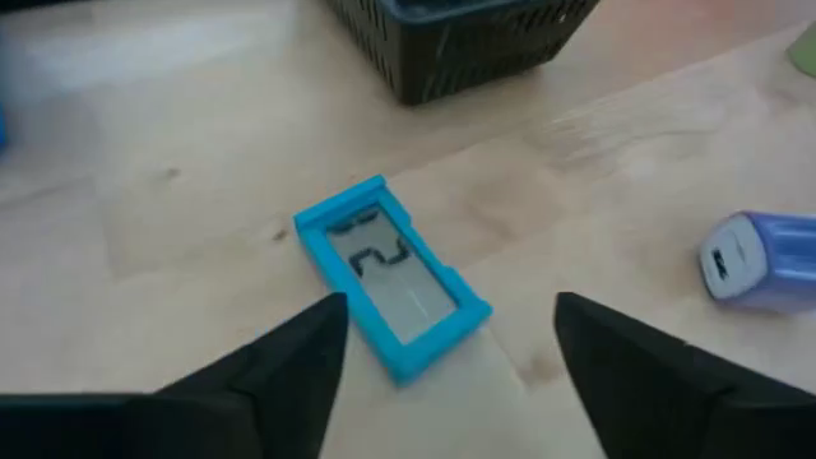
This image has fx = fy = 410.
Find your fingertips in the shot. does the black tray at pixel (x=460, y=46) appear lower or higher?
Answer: higher
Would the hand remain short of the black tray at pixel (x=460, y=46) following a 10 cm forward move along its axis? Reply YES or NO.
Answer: NO
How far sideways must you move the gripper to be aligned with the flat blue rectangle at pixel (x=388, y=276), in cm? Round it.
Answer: 2 left
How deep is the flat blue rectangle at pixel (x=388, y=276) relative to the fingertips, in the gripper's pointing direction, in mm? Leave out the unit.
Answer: 21
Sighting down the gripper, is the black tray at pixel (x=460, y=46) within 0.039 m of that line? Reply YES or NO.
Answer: NO
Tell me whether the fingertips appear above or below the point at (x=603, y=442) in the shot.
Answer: above
